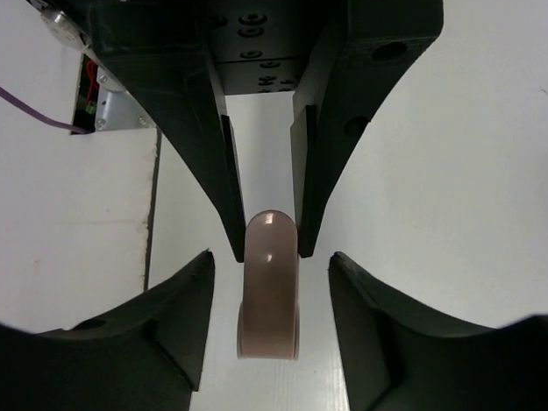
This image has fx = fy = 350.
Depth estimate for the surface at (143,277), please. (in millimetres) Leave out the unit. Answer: 416
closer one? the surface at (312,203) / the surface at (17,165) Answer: surface at (312,203)
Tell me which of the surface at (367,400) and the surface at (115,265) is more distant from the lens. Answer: surface at (115,265)
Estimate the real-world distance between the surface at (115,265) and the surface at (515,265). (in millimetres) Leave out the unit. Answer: 455
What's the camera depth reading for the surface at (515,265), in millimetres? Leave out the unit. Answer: 356
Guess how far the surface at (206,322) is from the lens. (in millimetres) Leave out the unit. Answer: 130
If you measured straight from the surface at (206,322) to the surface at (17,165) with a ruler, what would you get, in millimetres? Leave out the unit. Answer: 492
